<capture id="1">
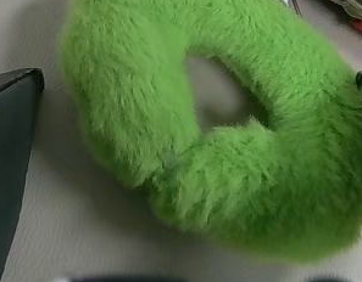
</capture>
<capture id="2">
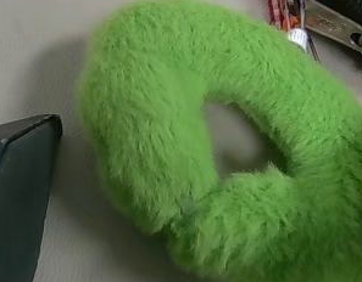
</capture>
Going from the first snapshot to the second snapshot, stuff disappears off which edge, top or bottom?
bottom
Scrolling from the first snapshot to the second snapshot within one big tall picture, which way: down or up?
up
